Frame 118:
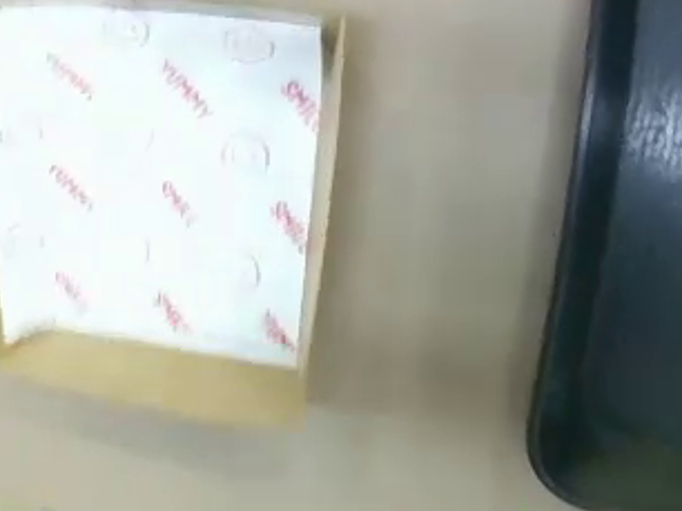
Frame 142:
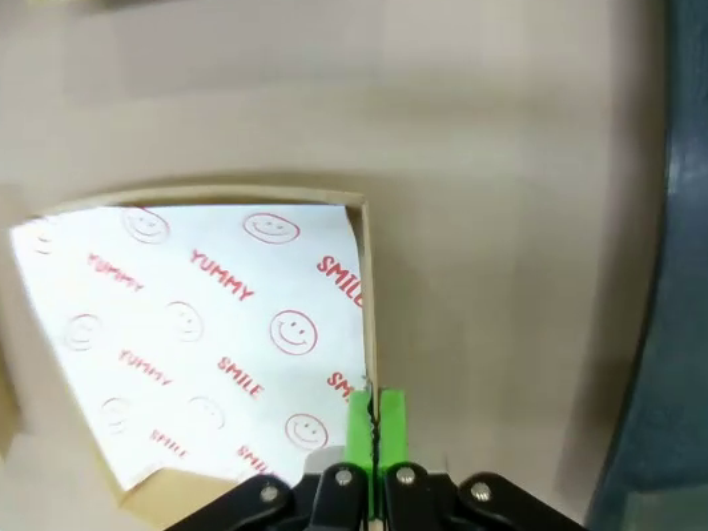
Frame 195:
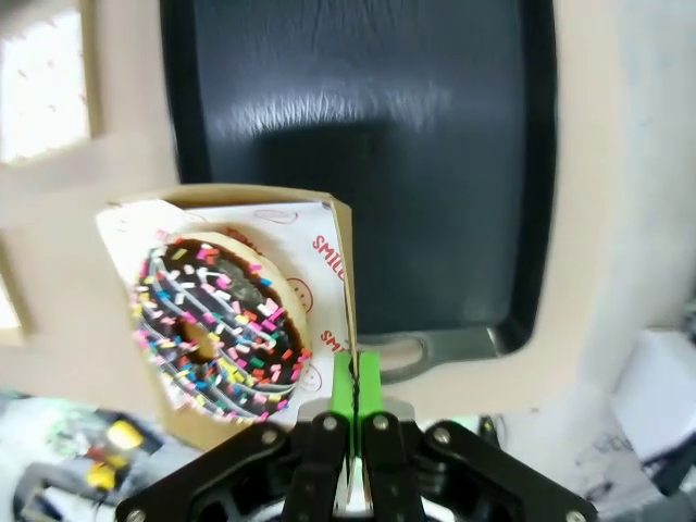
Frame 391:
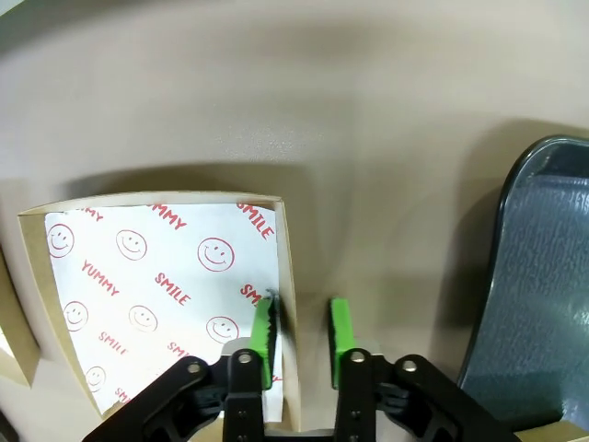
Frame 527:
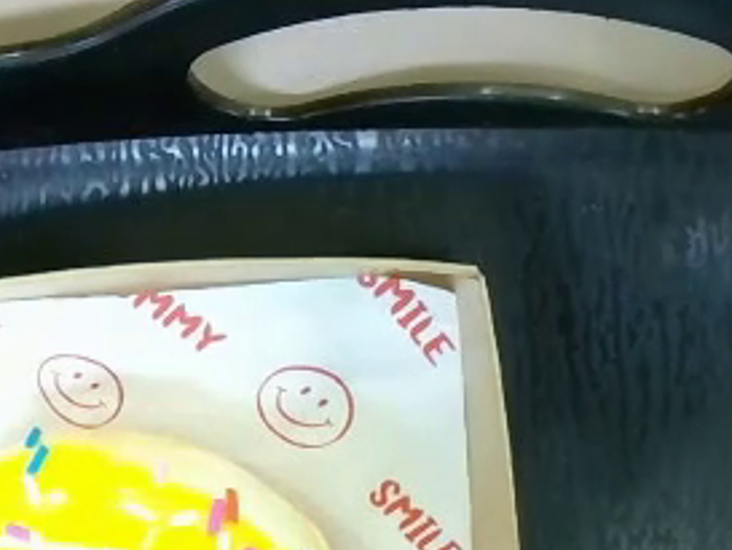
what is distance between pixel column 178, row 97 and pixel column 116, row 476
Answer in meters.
0.061 metres or so.
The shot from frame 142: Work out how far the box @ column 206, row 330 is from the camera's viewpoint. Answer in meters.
I'd estimate 0.157 metres.
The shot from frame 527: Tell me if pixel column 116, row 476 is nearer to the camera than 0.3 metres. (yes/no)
yes
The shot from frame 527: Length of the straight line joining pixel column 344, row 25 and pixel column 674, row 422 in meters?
I get 0.091 metres.
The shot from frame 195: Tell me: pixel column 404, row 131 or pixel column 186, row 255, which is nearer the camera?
It's pixel column 186, row 255.
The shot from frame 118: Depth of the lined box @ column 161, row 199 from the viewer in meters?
Close to 0.300 metres.
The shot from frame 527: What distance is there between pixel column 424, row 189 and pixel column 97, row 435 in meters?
Approximately 0.067 metres.
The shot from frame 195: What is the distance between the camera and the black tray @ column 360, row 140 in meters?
0.282 metres, roughly.
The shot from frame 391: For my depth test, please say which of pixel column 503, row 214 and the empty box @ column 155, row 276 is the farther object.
It's the empty box @ column 155, row 276.
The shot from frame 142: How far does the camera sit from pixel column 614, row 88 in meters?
0.138 metres, roughly.
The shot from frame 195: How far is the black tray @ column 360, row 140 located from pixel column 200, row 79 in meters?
Estimated: 0.133 metres.
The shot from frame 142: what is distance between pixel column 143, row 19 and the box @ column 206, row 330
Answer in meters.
Best guess: 0.116 metres.
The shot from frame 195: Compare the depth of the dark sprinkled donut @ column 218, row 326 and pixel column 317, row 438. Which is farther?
The dark sprinkled donut @ column 218, row 326, it's more distant.
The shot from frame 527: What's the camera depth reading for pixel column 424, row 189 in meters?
The camera is 0.164 metres from pixel column 424, row 189.
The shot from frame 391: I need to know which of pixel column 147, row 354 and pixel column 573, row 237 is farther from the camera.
That's pixel column 147, row 354.
